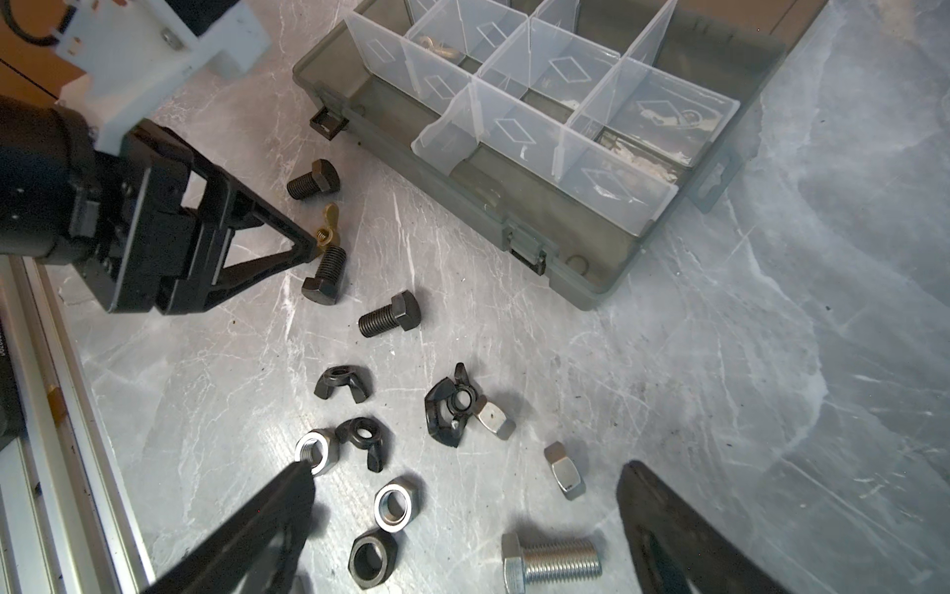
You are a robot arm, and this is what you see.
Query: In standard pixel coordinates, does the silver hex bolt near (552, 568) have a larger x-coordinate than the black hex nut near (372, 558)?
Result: yes
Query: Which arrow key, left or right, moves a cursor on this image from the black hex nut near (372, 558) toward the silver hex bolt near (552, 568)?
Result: right
